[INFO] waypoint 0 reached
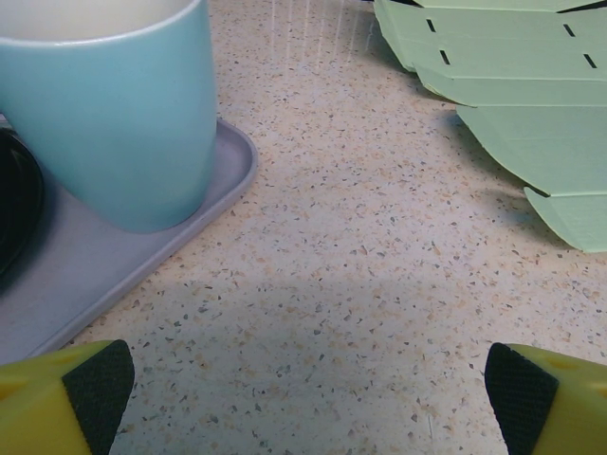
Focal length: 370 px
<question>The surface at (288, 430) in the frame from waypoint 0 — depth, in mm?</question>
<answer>Maybe 142 mm.</answer>
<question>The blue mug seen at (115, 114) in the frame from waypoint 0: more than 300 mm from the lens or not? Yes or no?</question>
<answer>No.</answer>
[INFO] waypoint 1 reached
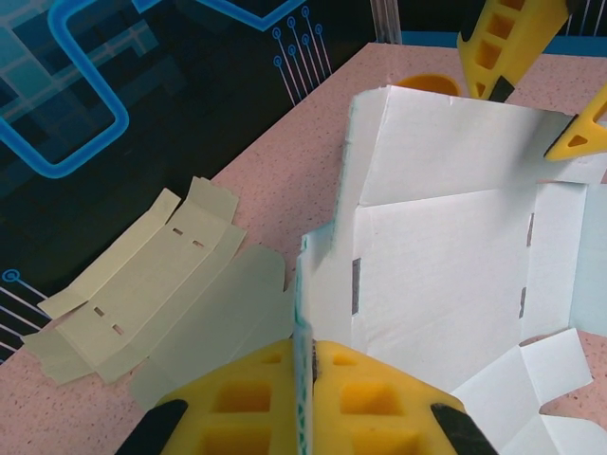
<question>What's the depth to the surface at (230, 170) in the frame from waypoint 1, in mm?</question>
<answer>Approximately 611 mm.</answer>
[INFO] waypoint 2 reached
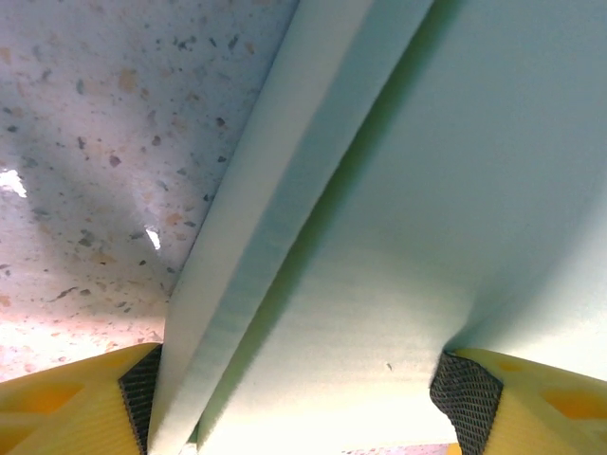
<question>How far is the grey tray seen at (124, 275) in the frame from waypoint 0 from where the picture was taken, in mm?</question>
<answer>I'd estimate 171 mm.</answer>
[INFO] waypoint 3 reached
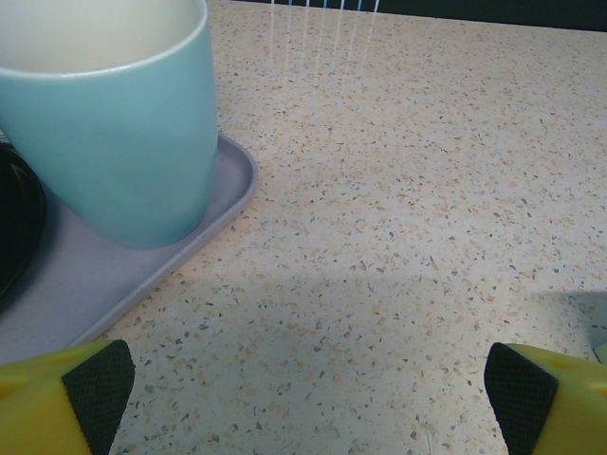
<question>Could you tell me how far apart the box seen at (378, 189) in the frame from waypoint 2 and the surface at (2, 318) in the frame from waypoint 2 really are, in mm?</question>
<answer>Around 94 mm, point to point.</answer>
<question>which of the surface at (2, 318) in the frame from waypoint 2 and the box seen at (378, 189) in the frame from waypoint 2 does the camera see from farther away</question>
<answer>The surface at (2, 318) in the frame from waypoint 2 is farther.</answer>
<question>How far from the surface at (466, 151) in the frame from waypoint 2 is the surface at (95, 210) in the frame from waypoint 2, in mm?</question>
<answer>approx 77 mm</answer>
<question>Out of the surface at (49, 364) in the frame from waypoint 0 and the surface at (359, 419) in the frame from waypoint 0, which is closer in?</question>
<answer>The surface at (49, 364) in the frame from waypoint 0 is closer to the camera.</answer>
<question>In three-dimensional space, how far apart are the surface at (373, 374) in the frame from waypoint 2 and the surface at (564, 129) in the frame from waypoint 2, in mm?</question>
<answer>Roughly 66 mm.</answer>
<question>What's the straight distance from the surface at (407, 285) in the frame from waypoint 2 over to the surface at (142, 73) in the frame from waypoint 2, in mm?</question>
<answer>My estimate is 67 mm.</answer>
